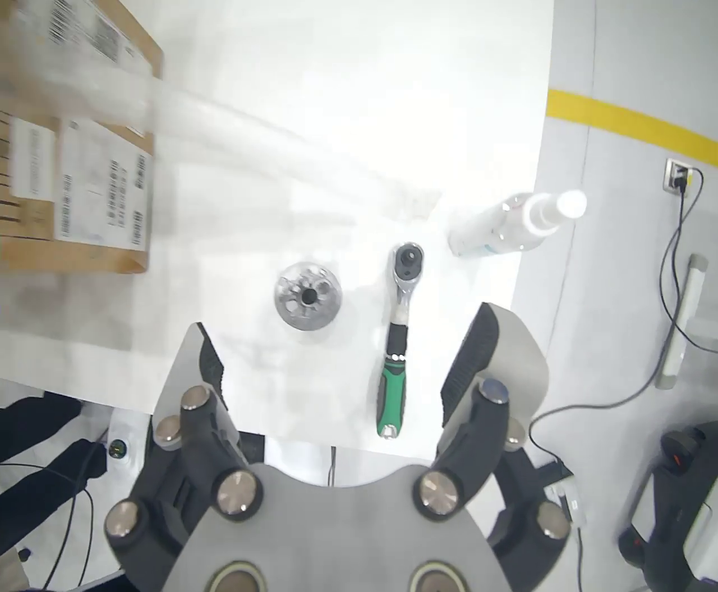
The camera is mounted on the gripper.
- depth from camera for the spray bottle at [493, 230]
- 0.183 m
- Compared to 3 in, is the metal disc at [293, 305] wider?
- no
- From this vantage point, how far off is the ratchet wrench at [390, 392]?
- 0.278 m
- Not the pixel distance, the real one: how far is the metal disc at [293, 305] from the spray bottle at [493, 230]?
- 0.167 m
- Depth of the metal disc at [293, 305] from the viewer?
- 0.233 m
